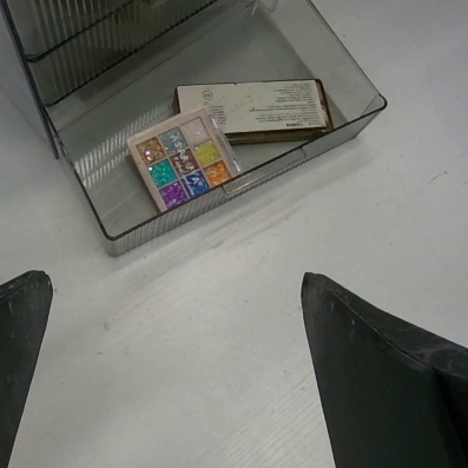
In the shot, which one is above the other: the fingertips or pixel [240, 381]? the fingertips
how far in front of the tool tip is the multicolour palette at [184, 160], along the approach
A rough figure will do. 7 inches
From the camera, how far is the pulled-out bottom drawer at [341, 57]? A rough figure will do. 15 inches
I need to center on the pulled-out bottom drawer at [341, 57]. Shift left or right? right
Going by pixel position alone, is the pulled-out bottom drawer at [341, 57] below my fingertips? no
